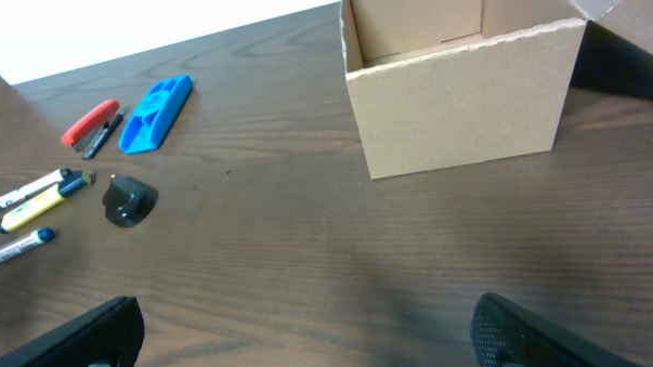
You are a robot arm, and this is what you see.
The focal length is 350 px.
From the fingertips, the nearer of the blue pen and the box at (x=459, y=64) is the box.
Lining my fingers up with the blue package takes a sideways move of twenty centimetres left.
Along the camera's viewing axis, the blue package is forty-four centimetres out.
